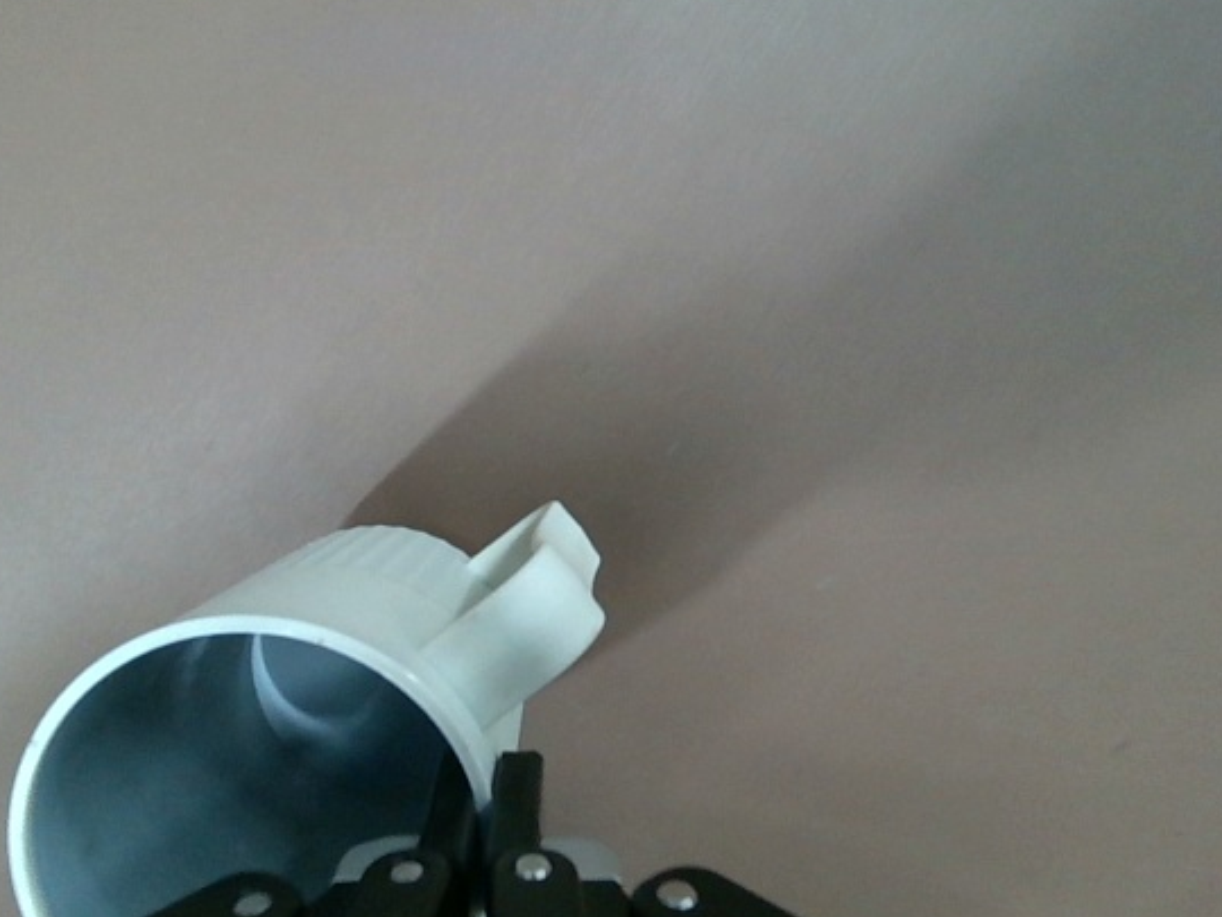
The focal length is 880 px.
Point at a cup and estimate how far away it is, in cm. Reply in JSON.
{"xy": [270, 732], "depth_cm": 21.9}
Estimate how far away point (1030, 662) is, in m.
0.253
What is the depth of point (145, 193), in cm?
24.1
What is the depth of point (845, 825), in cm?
27.1
